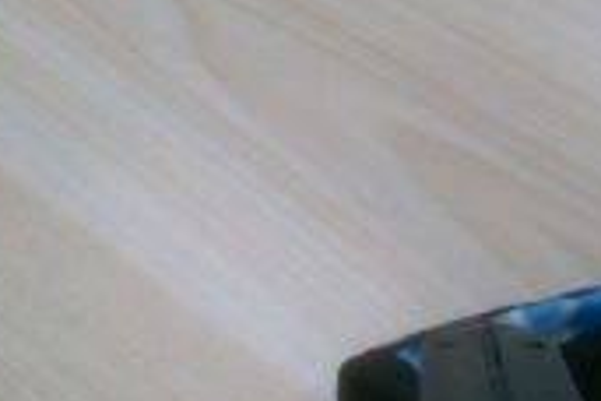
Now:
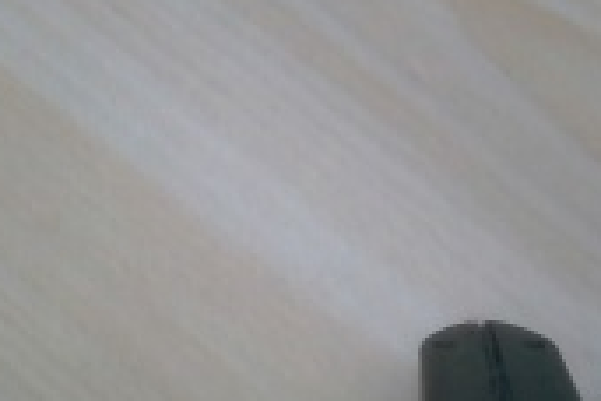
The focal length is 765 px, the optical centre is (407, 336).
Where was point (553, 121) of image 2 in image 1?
[473, 236]
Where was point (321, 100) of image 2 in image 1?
[293, 221]
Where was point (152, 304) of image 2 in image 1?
[159, 380]
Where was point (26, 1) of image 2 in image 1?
[60, 144]
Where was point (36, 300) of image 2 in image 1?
[66, 379]
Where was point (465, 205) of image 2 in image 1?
[405, 302]
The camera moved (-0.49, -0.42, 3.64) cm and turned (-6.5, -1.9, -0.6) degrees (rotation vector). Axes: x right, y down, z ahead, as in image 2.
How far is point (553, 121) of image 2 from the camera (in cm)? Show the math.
Same point in image 1: (473, 236)
Lens distortion: small
Corrected for the turn = (473, 236) rotated by (6.5, 1.9, 0.6) degrees = (502, 146)
Shift in x = 502 - 553 = -51 px
Pixels from centre = 502 - 407 = 95 px
Depth = (focal length × move right - pixels from centre × move ahead) / shift = (765 × (-0.49) - 95 × 3.64) / (-51) = (-374.85 - 345.8) / (-51) = -720.65 / (-51) = 14.1 cm
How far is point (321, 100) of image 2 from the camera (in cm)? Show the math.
Same point in image 1: (293, 221)
Lens distortion: small
Corrected for the turn = (293, 221) rotated by (6.5, 1.9, 0.6) degrees = (318, 130)
Shift in y = 130 - 100 = 30 px
Pixels from centre = 130 - 336 = -206 px
Depth = (focal length × move down - pixels from centre × move ahead) / shift = (765 × (-0.42) - (-206) × 3.64) / 30 = (-321.3 - (-749.84)) / 30 = 428.54 / 30 = 14.3 cm
